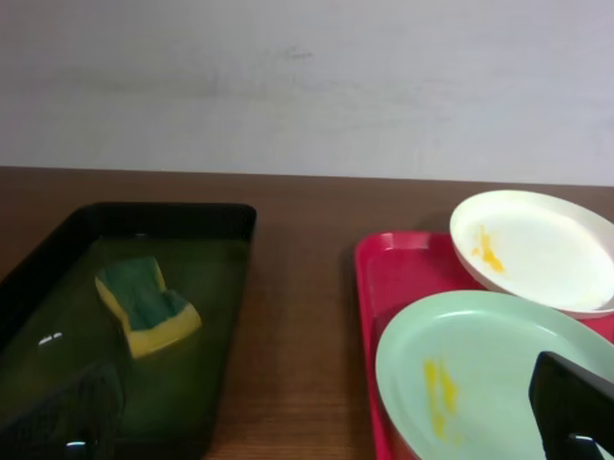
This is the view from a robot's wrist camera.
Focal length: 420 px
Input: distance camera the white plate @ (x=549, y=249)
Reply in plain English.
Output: The white plate @ (x=549, y=249) is at a depth of 0.430 m.
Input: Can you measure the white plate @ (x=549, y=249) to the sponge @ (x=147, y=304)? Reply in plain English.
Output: The distance from the white plate @ (x=549, y=249) to the sponge @ (x=147, y=304) is 0.399 m.
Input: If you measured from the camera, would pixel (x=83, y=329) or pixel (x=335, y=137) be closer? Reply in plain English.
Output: Between pixel (x=83, y=329) and pixel (x=335, y=137), the one more in the foreground is pixel (x=83, y=329).
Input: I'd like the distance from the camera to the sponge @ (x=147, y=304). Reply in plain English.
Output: The distance from the camera to the sponge @ (x=147, y=304) comes out to 0.337 m.
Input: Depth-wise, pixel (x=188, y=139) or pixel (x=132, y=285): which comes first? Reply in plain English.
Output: Of pixel (x=188, y=139) and pixel (x=132, y=285), the shallower in depth is pixel (x=132, y=285).
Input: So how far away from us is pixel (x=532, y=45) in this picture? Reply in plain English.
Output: The depth of pixel (x=532, y=45) is 0.518 m.
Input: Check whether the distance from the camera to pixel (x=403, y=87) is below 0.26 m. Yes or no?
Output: no
